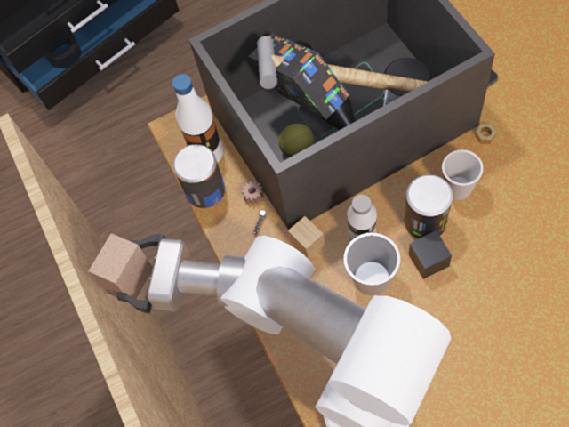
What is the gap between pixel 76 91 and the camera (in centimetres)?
270.5

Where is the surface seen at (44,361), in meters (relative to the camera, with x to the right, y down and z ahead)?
(-0.679, 0.418, 2.319)

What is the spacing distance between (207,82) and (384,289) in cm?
46.7

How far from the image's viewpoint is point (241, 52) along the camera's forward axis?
1447 mm

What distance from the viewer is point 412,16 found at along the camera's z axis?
1.483 m

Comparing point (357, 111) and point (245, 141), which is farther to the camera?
point (357, 111)

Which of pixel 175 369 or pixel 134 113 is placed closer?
pixel 175 369

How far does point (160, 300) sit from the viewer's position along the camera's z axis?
4.100ft

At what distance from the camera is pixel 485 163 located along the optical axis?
1.466 m

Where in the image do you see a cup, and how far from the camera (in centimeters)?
[461, 173], 144.3 centimeters

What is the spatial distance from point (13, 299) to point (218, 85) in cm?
135.8

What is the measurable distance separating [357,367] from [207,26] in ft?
6.706

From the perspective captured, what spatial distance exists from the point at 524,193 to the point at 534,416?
387 mm

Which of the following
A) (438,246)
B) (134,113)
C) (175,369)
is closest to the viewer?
(438,246)

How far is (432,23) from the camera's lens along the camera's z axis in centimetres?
142.3

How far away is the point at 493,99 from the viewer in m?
1.521

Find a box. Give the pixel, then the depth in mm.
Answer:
(121,267), 1251 mm

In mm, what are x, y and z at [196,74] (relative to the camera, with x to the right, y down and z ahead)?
(-287, -456, 2689)

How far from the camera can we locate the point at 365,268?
1.399 meters
